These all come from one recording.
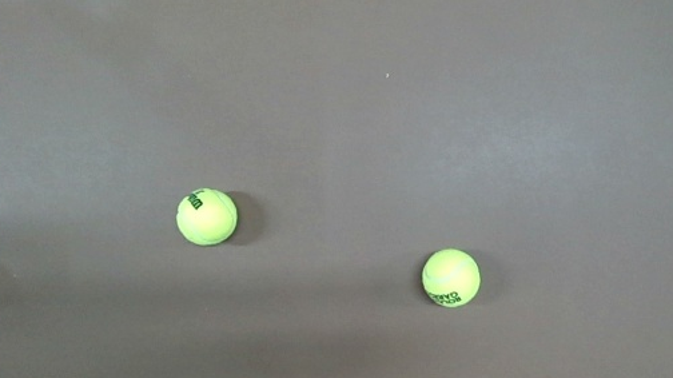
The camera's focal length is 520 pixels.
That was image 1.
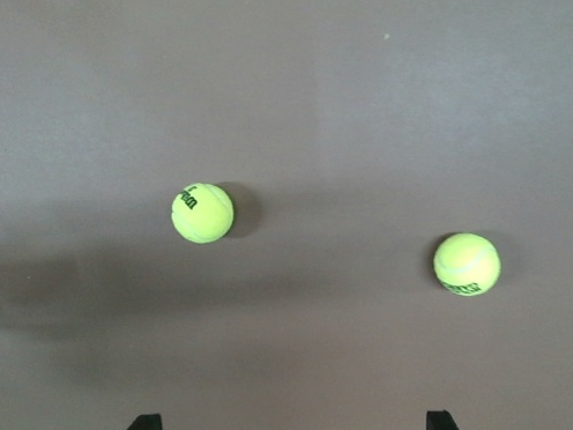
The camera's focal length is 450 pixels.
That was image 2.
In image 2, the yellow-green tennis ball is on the right.
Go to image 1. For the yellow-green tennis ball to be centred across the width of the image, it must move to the right.
